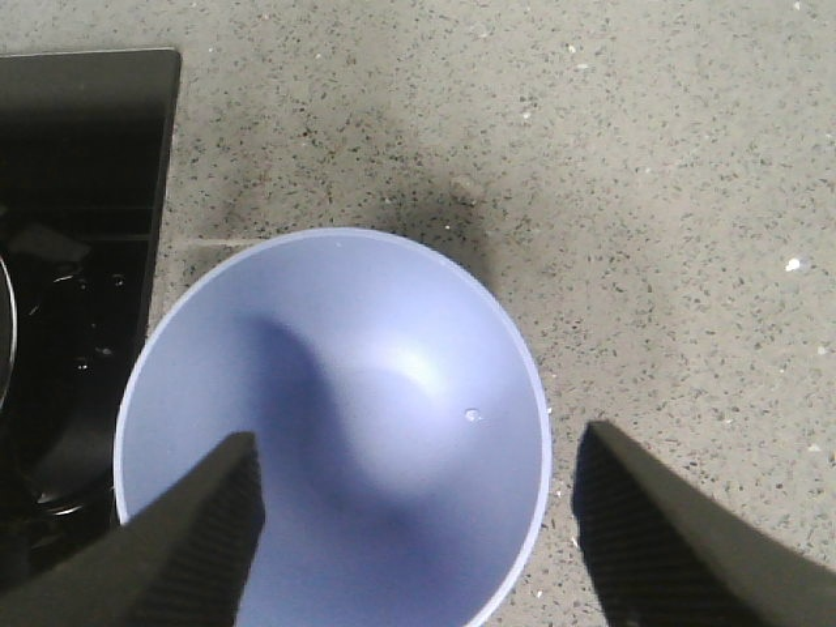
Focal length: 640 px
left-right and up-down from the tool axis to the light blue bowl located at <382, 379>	left by 16 millimetres, down by 60 millimetres
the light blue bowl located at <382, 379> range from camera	279 millimetres
